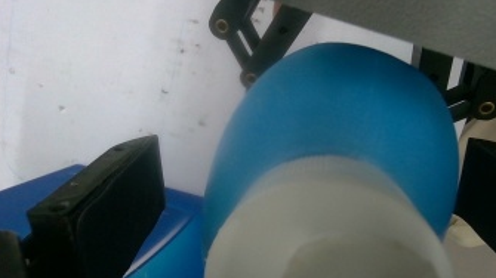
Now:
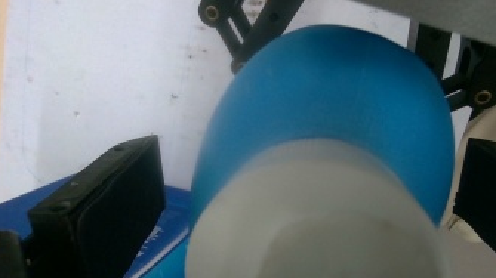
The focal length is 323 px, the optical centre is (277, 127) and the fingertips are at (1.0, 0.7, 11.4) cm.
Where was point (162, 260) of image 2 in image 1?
[147, 264]
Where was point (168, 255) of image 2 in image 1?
[153, 258]
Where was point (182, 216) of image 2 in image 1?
[172, 216]
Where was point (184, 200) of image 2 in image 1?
[173, 200]
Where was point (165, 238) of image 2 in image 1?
[154, 238]
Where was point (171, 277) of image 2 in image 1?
out of view
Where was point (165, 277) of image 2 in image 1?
out of view
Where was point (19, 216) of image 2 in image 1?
out of view
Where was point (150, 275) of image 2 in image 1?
out of view
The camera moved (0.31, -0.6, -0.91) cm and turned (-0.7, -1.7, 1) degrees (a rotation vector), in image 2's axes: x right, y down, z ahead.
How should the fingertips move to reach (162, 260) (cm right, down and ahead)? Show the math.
In image 1: (147, 264)
Lens distortion: small
With the camera's turn undone = (147, 264) rotated by (0.7, 1.7, -1) degrees = (161, 260)
Disparity in x = 161 − 162 = -1 px, too small to triangulate
Depth ≈ 24.0 cm
Right of the camera = (x − centre x) × depth ÷ focal length = (162 − 277) × 24.0 ÷ 323 = -8.5 cm
Down from the camera = (y − centre y) × depth ÷ focal length = (260 − 127) × 24.0 ÷ 323 = 9.9 cm
Offset = (right, down, depth) − fingertips = (-8.5, 9.9, 24.0) − (1.0, 0.7, 11.4) = (-9.5, 9.2, 12.6) cm
Between the fingers? no
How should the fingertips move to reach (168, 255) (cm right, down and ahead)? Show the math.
In image 1: (153, 258)
Lens distortion: small
With the camera's turn undone = (153, 258) rotated by (0.7, 1.7, -1) degrees = (167, 254)
Disparity in x = 167 − 168 = -1 px, too small to triangulate
Depth ≈ 24.8 cm
Right of the camera = (x − centre x) × depth ÷ focal length = (168 − 277) × 24.8 ÷ 323 = -8.4 cm
Down from the camera = (y − centre y) × depth ÷ focal length = (255 − 127) × 24.8 ÷ 323 = 9.8 cm
Offset = (right, down, depth) − fingertips = (-8.4, 9.8, 24.8) − (1.0, 0.7, 11.4) = (-9.4, 9.1, 13.4) cm
Between the fingers? no
